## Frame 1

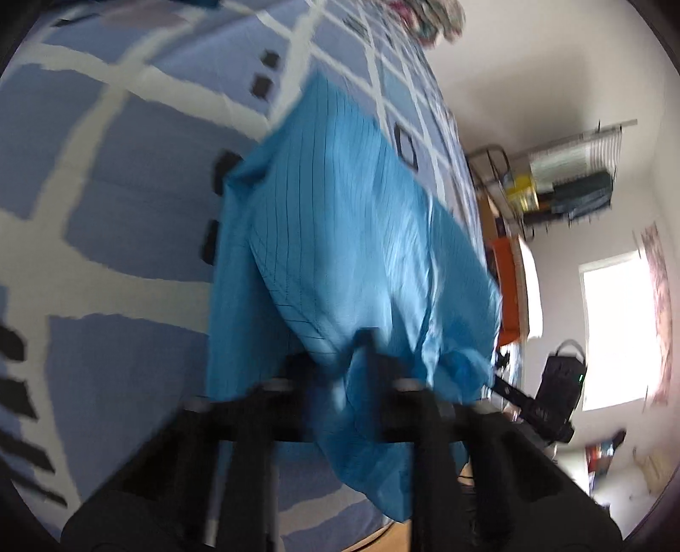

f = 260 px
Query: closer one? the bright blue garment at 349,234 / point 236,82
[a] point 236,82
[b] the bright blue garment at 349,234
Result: b
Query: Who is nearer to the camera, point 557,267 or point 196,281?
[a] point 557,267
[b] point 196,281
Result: b
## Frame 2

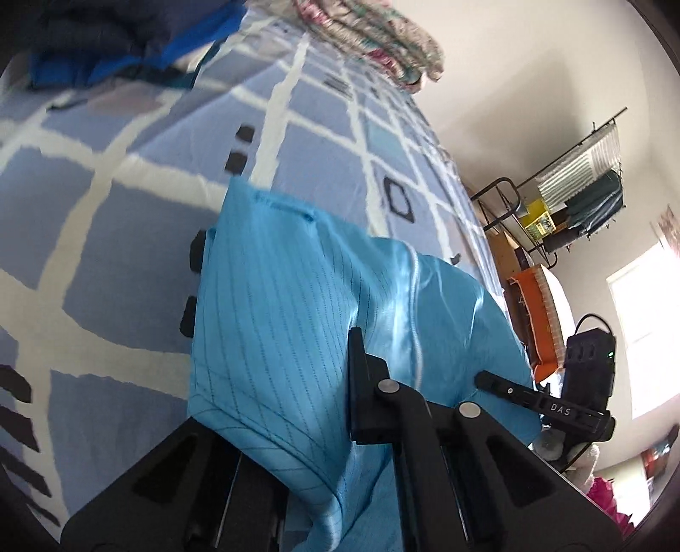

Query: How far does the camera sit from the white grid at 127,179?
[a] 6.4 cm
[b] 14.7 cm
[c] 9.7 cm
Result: b
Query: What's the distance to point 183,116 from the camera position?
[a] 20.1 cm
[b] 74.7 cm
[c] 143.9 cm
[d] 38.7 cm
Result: a
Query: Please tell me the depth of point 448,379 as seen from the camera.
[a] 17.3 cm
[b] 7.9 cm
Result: a
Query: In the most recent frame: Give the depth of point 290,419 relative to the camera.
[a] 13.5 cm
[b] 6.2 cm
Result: b
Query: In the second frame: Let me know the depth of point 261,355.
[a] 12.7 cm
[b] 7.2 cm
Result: b
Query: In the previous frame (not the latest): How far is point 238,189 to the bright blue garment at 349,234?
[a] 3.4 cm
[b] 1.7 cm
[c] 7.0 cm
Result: c
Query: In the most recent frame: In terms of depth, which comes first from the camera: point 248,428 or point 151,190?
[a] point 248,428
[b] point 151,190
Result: a
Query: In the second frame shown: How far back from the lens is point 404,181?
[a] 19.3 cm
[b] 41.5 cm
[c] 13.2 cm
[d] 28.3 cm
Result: b
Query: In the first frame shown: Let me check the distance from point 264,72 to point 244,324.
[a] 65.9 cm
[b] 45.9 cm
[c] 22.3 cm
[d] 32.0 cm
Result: c
